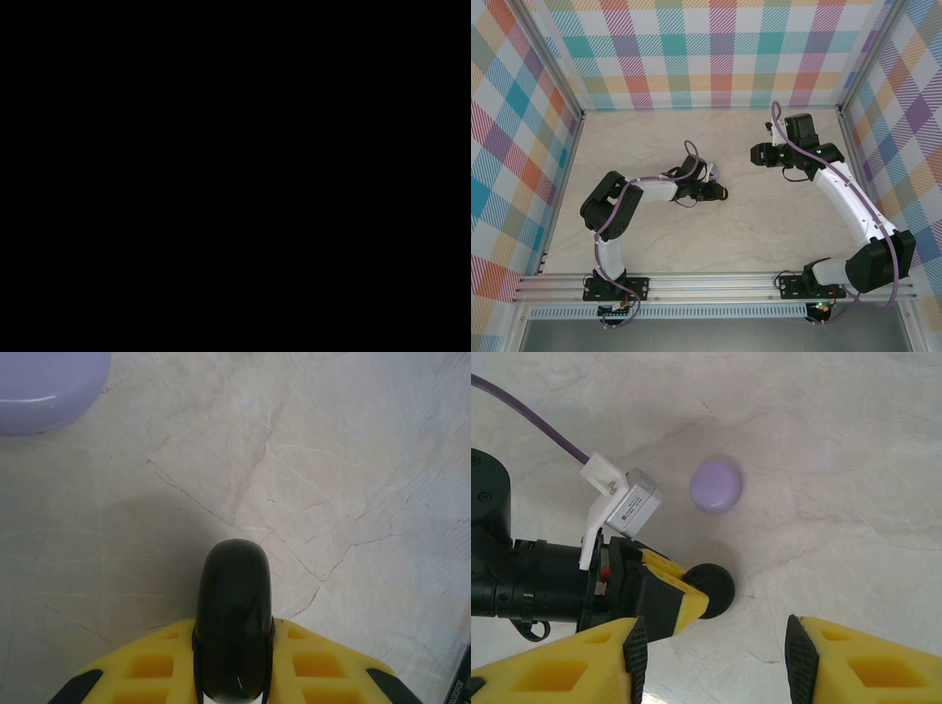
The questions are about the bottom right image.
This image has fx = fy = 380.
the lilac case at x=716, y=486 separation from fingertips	25.9 centimeters
